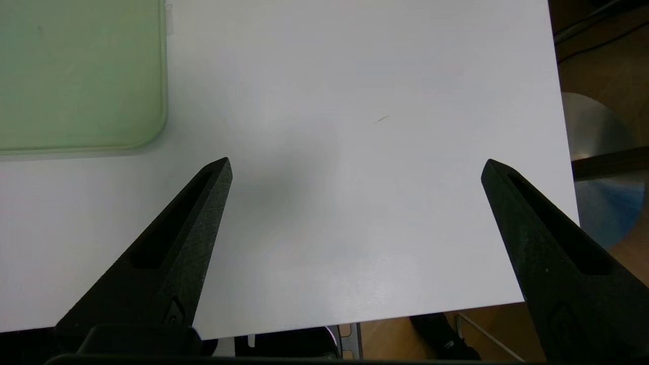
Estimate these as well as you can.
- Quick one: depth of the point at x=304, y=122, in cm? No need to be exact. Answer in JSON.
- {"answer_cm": 31}
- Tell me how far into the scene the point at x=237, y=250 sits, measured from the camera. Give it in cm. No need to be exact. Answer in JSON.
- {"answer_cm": 29}
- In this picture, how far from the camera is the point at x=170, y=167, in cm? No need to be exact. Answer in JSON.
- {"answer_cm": 29}
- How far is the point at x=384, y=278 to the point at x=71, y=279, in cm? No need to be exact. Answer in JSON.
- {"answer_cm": 27}
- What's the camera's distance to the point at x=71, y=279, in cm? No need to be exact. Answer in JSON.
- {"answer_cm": 27}
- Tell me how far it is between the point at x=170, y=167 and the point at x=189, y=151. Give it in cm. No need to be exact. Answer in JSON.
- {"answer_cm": 2}
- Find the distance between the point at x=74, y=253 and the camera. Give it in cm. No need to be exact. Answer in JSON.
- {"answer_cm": 27}
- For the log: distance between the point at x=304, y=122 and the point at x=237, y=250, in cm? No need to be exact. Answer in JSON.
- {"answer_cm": 13}
